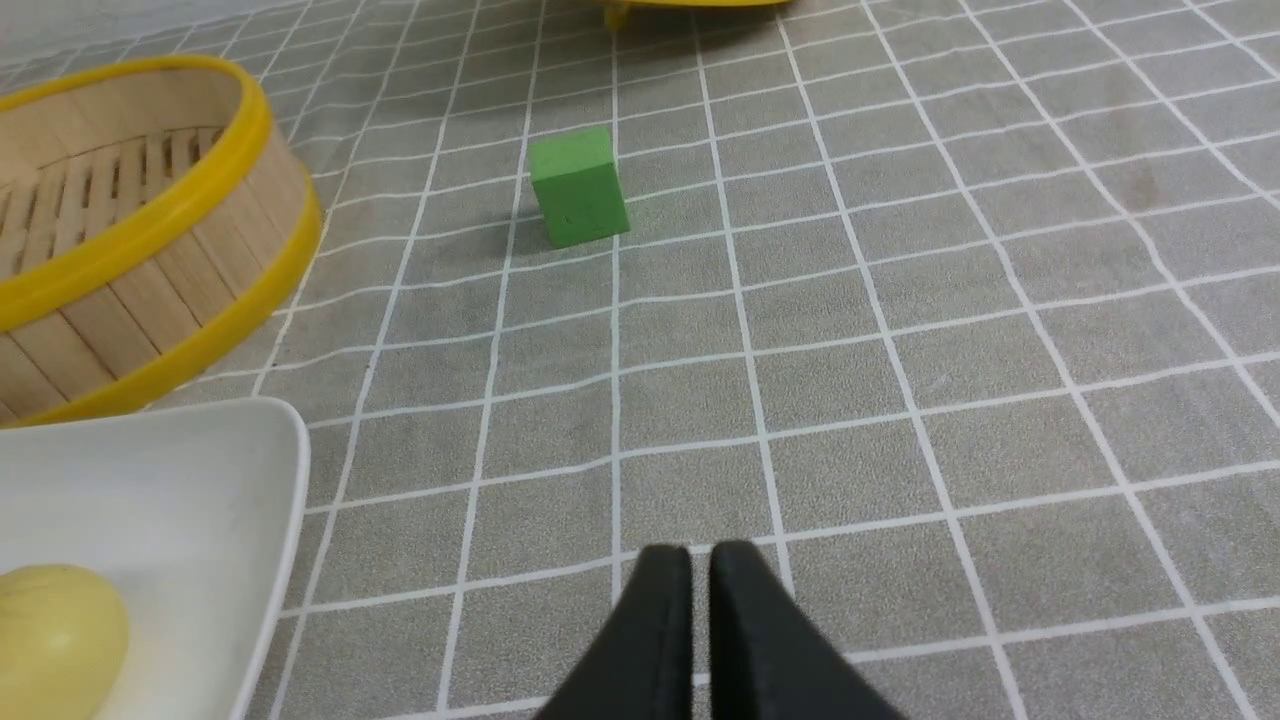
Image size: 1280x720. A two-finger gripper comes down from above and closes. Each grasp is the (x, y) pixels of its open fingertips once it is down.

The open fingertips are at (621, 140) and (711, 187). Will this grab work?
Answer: No

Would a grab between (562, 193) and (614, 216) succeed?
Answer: No

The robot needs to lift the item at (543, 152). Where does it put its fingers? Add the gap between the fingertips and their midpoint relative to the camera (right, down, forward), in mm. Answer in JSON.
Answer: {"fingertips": [[523, 219], [646, 190]], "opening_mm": 57, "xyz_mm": [-34, -77, 407]}

